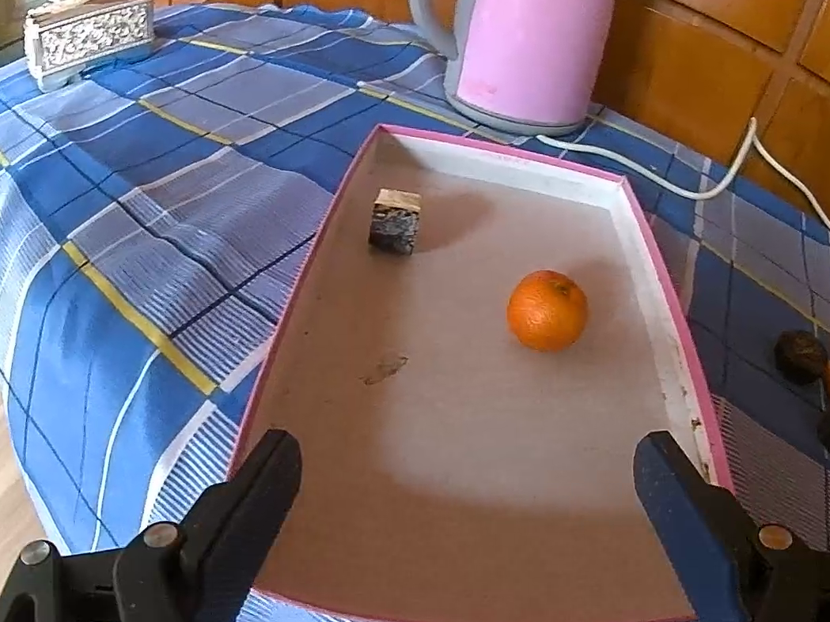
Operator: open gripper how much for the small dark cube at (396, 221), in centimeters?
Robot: 2.6
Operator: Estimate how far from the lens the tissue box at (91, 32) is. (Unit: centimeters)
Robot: 37.7
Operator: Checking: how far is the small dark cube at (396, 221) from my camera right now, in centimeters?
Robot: 24.8
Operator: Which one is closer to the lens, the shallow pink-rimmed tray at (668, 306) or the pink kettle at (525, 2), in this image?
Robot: shallow pink-rimmed tray
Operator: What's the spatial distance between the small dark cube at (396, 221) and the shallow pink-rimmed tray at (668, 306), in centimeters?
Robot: 15.3
